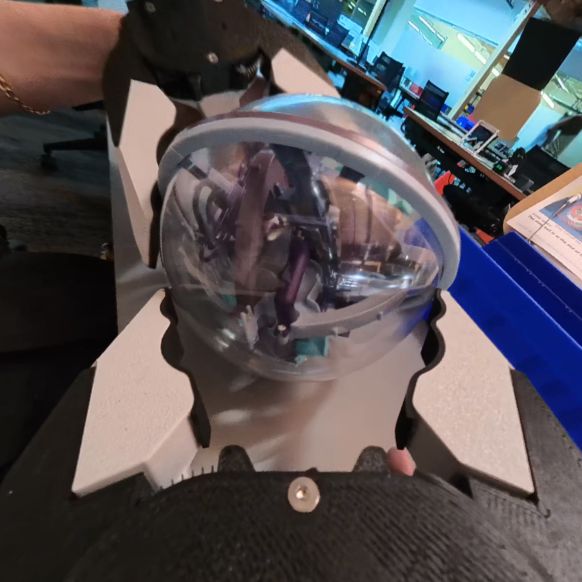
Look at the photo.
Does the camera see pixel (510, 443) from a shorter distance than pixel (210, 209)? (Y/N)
Y.
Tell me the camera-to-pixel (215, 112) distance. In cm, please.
About 19.3 centimetres.
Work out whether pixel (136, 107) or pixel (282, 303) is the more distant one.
Pixel (136, 107).
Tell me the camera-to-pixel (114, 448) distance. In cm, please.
About 6.0 centimetres.
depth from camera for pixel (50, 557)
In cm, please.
About 4.5 centimetres.
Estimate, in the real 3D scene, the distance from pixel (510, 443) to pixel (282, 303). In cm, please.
About 7.9 centimetres.
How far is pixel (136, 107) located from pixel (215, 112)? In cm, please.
About 5.2 centimetres.
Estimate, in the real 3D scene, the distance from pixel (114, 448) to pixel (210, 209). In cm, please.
About 8.1 centimetres.
